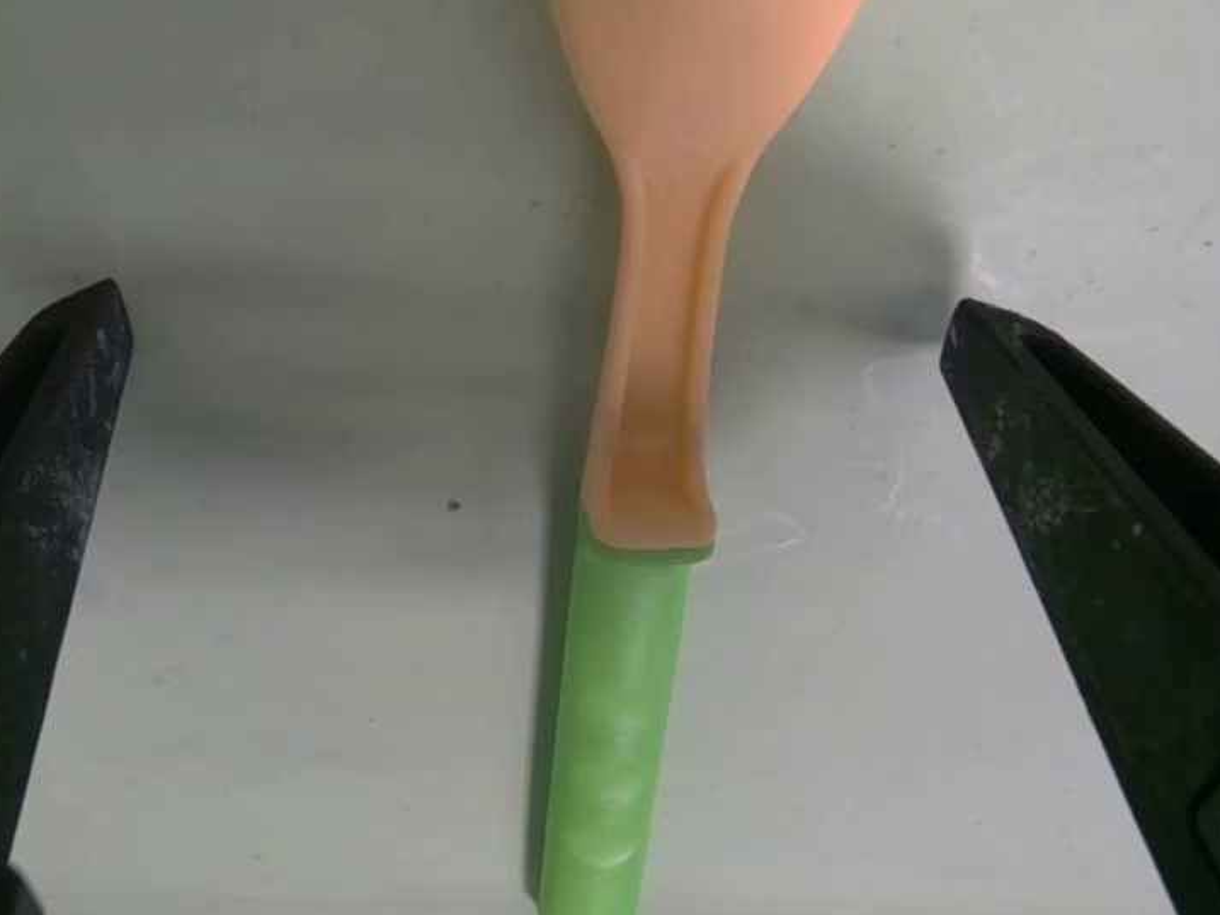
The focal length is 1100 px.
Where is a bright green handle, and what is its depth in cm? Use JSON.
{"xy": [628, 585], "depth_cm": 13.4}
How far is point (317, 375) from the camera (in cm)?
13.0
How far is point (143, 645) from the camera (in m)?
0.144
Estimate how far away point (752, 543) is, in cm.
14.1
